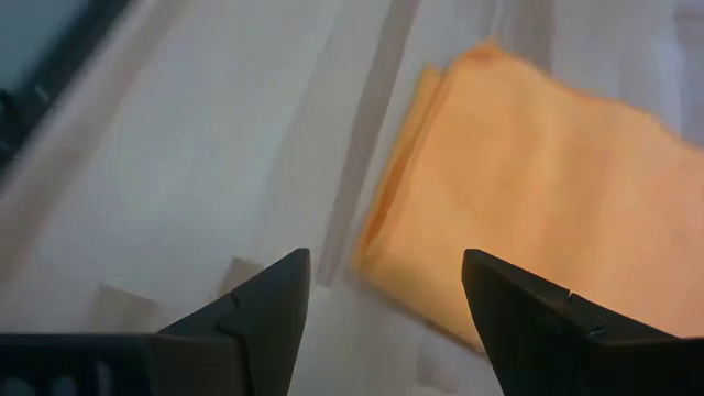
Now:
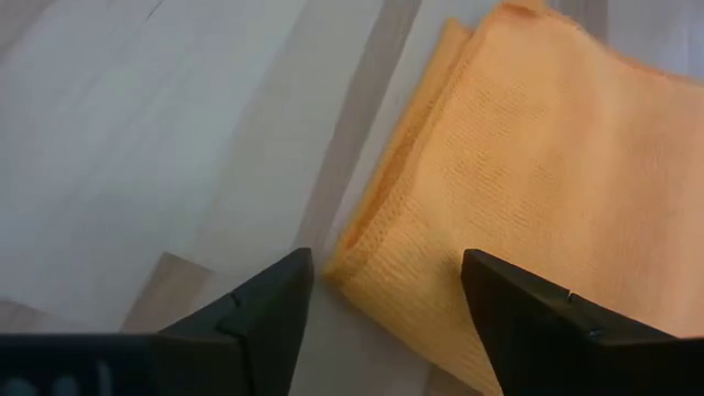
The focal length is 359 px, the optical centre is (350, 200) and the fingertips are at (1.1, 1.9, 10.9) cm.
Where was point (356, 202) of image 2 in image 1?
[366, 211]
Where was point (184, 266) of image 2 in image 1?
[248, 265]
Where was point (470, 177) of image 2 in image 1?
[449, 187]
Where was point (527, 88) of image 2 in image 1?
[488, 117]
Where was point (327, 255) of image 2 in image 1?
[349, 251]
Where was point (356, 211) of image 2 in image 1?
[368, 217]
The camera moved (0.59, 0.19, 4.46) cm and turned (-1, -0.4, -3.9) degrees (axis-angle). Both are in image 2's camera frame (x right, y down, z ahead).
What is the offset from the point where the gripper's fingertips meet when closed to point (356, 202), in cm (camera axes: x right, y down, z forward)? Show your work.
Match in image 1: (366, 211)
Lens distortion: small, but the shift is too small to rely on once the turn is undone
Depth ≈ 12.1 cm
Right of the camera = (x - centre x) × depth / focal length = (356 - 350) × 12.1 / 359 = 0.2 cm
Down from the camera = (y - centre y) × depth / focal length = (202 - 200) × 12.1 / 359 = 0.1 cm
From the fingertips = (right, down, depth) - fingertips = (0.2, 0.1, 12.1) - (1.1, 1.9, 10.9) = (-0.9, -1.8, 1.2) cm
Between the fingers? no
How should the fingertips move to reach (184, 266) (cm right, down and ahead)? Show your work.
Match in image 1: (248, 265)
Lens distortion: small
With the camera's turn undone = (248, 265) rotated by (1, 0.4, 3.9) degrees = (247, 251)
Parallax in x = 247 - 184 = 63 px
Pixels from centre = 247 - 350 = -103 px
Depth = (focal length × move right - pixels from centre × move ahead) / parallax = (359 × 0.59 - (-103) × 4.46) / 63 = (211.81 - (-459.38)) / 63 = 671.19 / 63 = 10.7 cm
Right of the camera = (x - centre x) × depth / focal length = (184 - 350) × 10.7 / 359 = -4.9 cm
Down from the camera = (y - centre y) × depth / focal length = (266 - 200) × 10.7 / 359 = 2.0 cm
From the fingertips = (right, down, depth) - fingertips = (-4.9, 2.0, 10.7) - (1.1, 1.9, 10.9) = (-6.0, 0.1, -0.2) cm
Between the fingers? no
